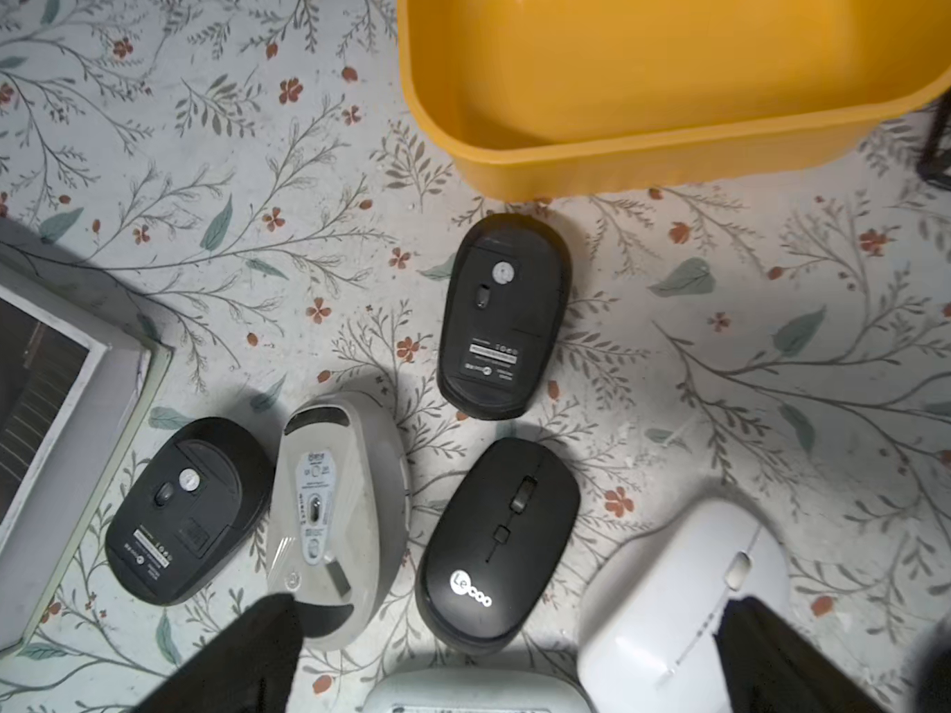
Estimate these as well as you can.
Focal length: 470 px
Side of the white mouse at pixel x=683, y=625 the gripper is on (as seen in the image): left
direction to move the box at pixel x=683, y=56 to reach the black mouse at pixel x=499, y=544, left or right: left
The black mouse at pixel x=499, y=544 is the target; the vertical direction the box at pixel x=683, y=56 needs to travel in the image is down.
